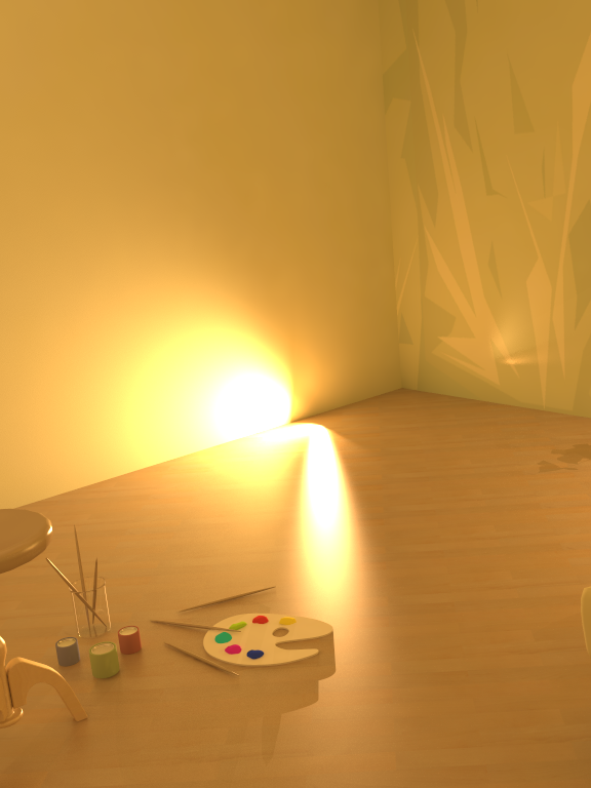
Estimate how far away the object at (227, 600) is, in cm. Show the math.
Endpoints: (178, 611), (274, 587)
Physical span ~ 31.3 cm
Span in the image = sqrt((274 - 178)**2 + (611 - 587)**2) = 99 px
Focal length ~ 910 px
Depth = focal length * physical span / span in the image = 910 * 31.3 / 99 = 287.7 cm
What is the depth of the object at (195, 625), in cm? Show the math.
Endpoints: (151, 621), (240, 631)
Physical span ~ 26.6 cm
Span in the image = sqrt((240 - 151)**2 + (631 - 621)**2) = 90 px
Depth = focal length * physical span / span in the image = 910 * 26.6 / 90 = 269.0 cm
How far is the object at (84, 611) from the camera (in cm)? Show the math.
Endpoints: (92, 591), (99, 636)
Physical span ~ 13.5 cm
Span in the image = sqrt((99 - 92)**2 + (636 - 591)**2) = 46 px
Depth = focal length * physical span / span in the image = 910 * 13.5 / 46 = 267.1 cm
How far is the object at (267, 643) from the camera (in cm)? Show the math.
Endpoints: (205, 634), (331, 634)
Physical span ~ 36.4 cm
Span in the image = 331 - 205 = 126 px
Depth = focal length * physical span / span in the image = 910 * 36.4 / 126 = 262.9 cm
